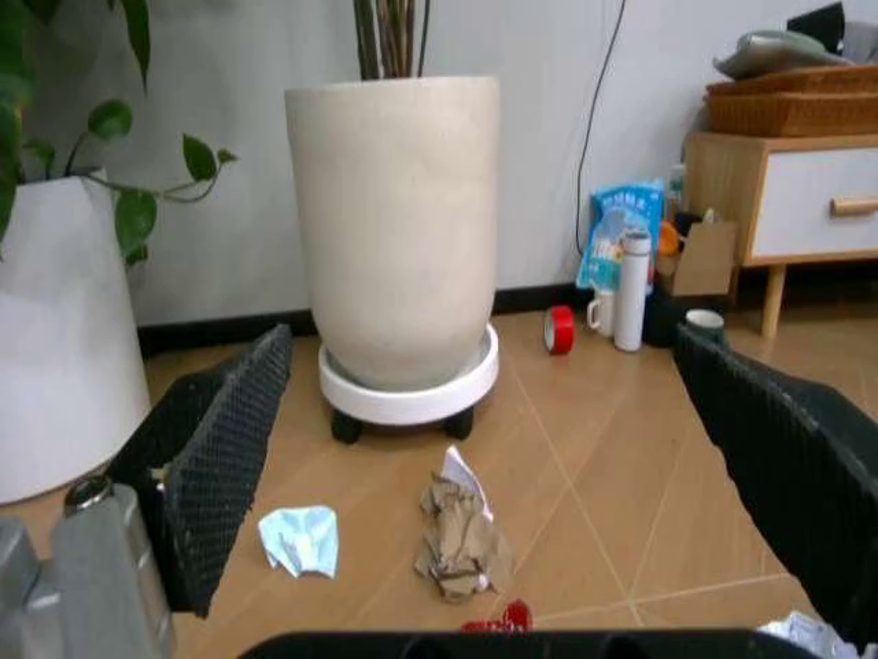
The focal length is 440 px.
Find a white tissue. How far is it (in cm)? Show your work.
Position in the image: (299, 536)
Edges: (262, 541), (338, 541)
Apparent size = 338 - 262 = 76 px
Physical size ≈ 11.2 cm
Distance = focal length · physical size / apparent size = 440 · 11.2 / 76 = 64.8 cm
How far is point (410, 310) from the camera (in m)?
0.78
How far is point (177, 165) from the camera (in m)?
1.18
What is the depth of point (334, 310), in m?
0.83
